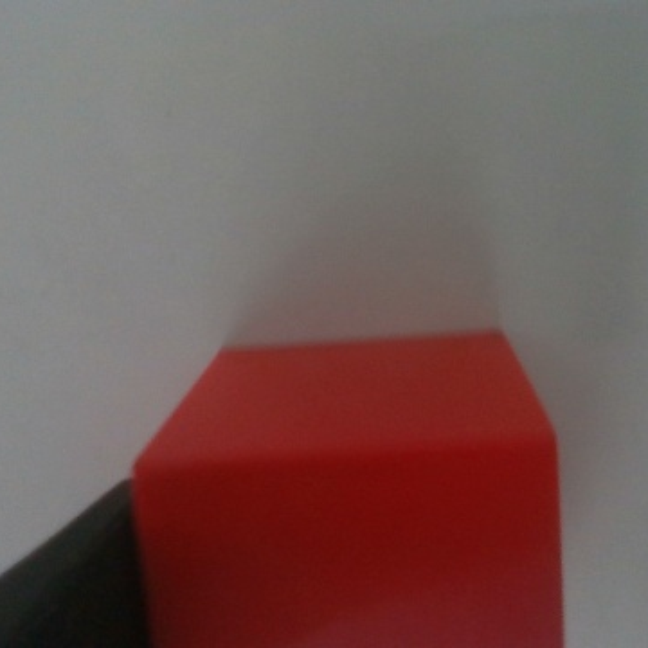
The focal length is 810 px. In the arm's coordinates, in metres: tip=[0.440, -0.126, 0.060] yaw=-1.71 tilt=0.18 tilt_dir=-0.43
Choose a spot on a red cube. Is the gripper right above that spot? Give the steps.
Red cube: at (350, 486)
Where the gripper would land: (420, 536)
Gap right in the image ≈ -0.009 m
Gap up in the image ≈ 0.015 m
Image right, in the arm's axes = (cos(yaw), sin(yaw)) = (cos(-1.71), sin(-1.71)) = (-0.139, -0.990)
Image up, in the arm's axes = (-sin(yaw), cos(yaw)) = (0.990, -0.139)
Move = gap right × image right + gap up × image up = -0.009 × (-0.139, -0.990) + 0.015 × (0.990, -0.139) = (0.016, 0.007) m
Goal = tip + move = (0.440, -0.126) + (0.016, 0.007) = (0.456, -0.119) m
Length of the move = √(0.016² + 0.007²) = 0.017 m
Lined up (within 0.02 m)? 0.017 < 0.02, so yes
